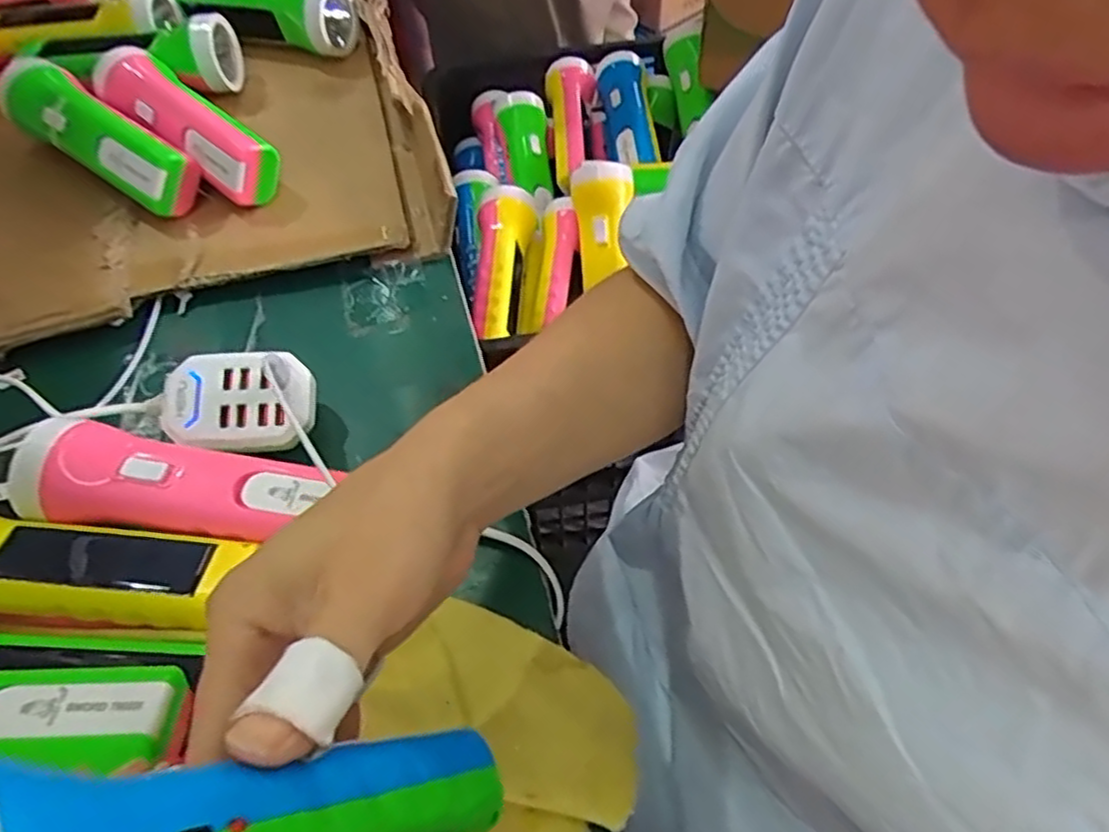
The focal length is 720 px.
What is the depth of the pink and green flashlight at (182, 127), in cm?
50.7
